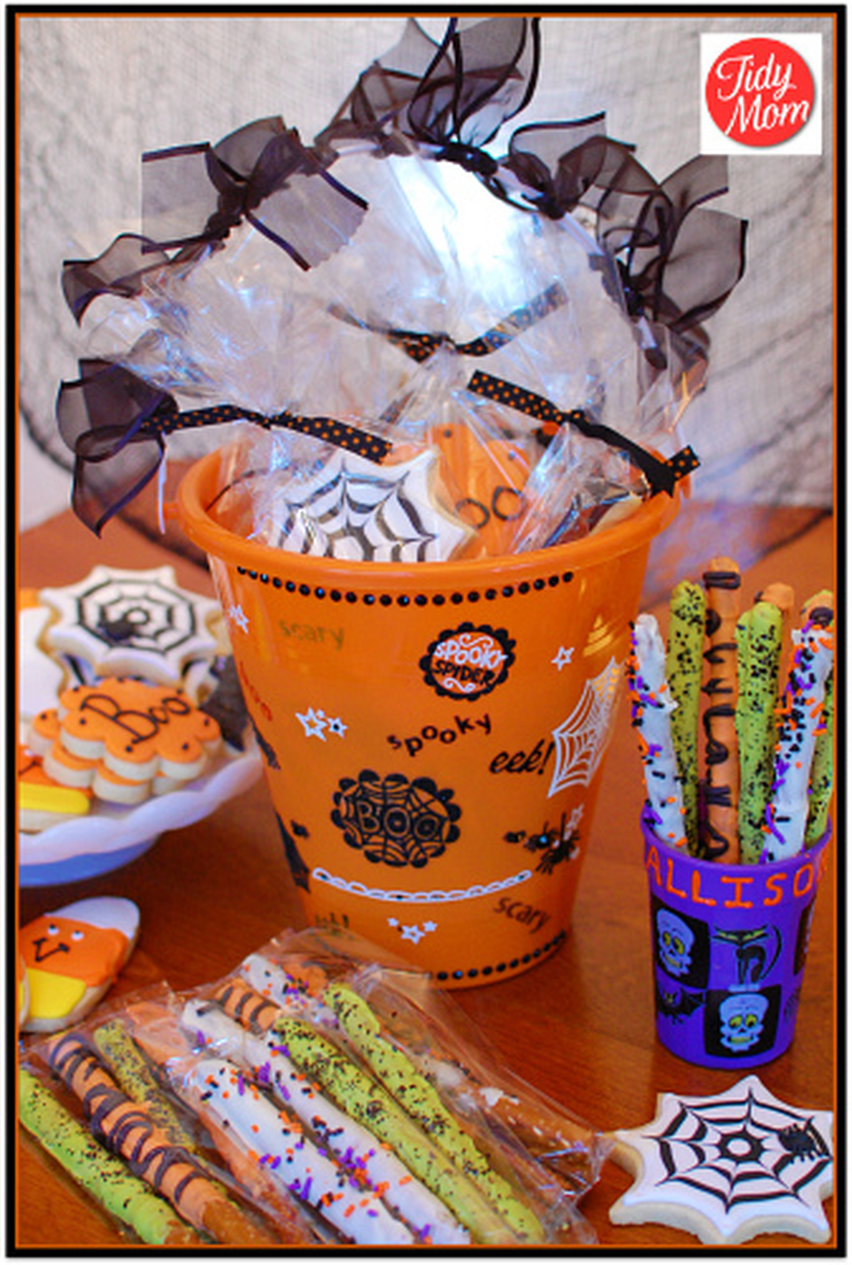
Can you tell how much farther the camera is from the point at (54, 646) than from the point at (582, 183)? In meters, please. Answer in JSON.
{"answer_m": 0.191}

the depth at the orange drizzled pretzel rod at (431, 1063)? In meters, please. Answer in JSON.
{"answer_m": 0.667}

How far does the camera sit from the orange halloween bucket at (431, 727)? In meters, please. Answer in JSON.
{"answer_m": 0.677}

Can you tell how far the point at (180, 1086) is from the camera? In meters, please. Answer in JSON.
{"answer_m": 0.665}

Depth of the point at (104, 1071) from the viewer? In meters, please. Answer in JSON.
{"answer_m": 0.678}

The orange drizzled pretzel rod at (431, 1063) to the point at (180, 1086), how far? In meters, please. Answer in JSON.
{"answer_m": 0.094}

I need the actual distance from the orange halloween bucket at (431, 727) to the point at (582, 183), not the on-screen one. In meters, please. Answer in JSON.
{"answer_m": 0.223}

